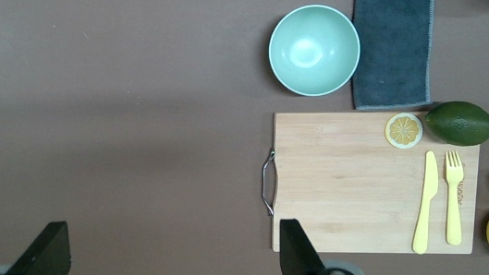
Must the lemon slice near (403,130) go left or right to be in the horizontal centre of the picture?
left
Is the lemon slice more than 0.11 metres wide from edge to edge? Write 1 for yes and 0 for no.
0
Imagine sliding the lemon slice near (403,130) to where the yellow fork near (454,172) is: how far left/right, up/down and forward/back does it go, by the camera's axes? I need it in m.
right: 0.083, down: 0.067 and forward: 0.001
